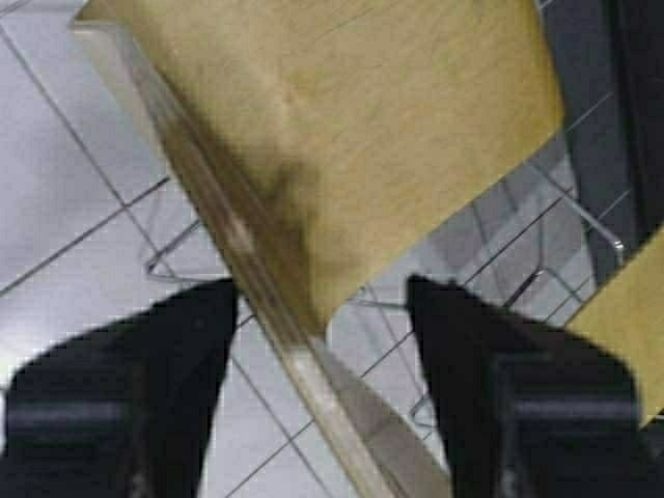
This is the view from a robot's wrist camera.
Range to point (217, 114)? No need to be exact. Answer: 0.55 meters
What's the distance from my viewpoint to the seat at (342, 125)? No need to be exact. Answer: 0.61 meters
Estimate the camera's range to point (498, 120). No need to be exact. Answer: 0.69 meters
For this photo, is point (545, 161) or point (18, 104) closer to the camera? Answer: point (18, 104)
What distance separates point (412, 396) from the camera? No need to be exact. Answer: 1.41 meters
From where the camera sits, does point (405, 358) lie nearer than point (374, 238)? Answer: no
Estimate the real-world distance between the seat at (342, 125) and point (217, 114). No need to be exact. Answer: 0.12 meters
